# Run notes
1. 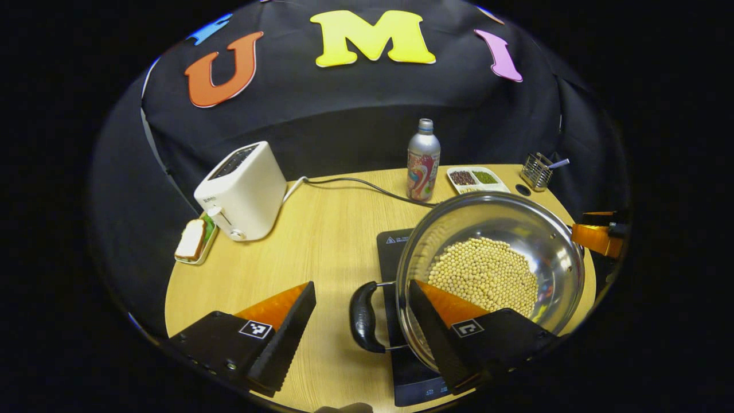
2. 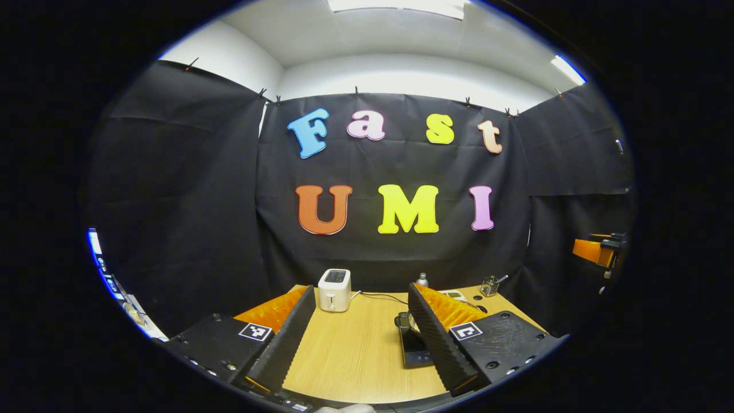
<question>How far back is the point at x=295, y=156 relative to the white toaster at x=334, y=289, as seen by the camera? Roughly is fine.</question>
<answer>Roughly 14 in.</answer>
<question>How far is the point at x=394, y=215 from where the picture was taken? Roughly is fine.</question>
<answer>Somewhere near 40 in.</answer>
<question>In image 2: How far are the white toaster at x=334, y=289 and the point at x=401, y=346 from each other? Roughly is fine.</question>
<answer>roughly 14 in</answer>
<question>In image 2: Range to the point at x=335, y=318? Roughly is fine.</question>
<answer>I'd say 24 in.</answer>
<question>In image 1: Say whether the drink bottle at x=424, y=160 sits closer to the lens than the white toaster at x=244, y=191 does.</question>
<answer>no</answer>
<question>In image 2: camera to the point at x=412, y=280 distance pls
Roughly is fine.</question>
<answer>39 in, roughly.</answer>
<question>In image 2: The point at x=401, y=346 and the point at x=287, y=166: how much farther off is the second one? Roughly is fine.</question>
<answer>23 in.</answer>
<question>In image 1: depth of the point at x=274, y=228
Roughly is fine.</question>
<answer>15 in or so.</answer>
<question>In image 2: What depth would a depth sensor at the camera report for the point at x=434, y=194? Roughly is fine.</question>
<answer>40 in, roughly.</answer>
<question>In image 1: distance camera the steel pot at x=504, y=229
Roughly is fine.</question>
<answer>It's roughly 9 in from the lens.</answer>
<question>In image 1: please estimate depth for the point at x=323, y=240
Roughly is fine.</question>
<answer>Looks like 14 in.</answer>
